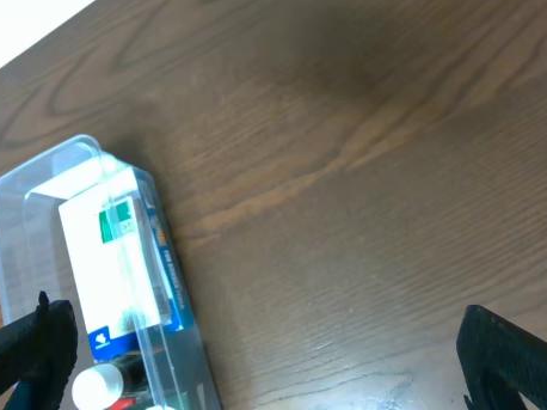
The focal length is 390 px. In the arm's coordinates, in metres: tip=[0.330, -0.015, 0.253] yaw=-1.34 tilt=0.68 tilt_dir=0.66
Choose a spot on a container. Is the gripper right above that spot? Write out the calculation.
Container: pixel (74, 170)
Where the gripper would land: (362, 284)
Gap right in the image ~ -0.260 m
Gap up in the image ~ 0.104 m
Image right, in the arm's axes = (cos(yaw), sin(yaw)) = (cos(-1.34), sin(-1.34)) = (0.229, -0.973)
Image up, in the arm's axes = (-sin(yaw), cos(yaw)) = (0.973, 0.229)
Move = gap right * image right + gap up * image up = -0.260 * (0.229, -0.973) + 0.104 * (0.973, 0.229) = (0.042, 0.277) m
Target = tip + move = (0.330, -0.015) + (0.042, 0.277) = (0.372, 0.262) m
Length of the move = sqrt(0.042**2 + 0.277**2) = 0.280 m
Lined up (within 0.02 m)? 0.280 >= 0.02, so no
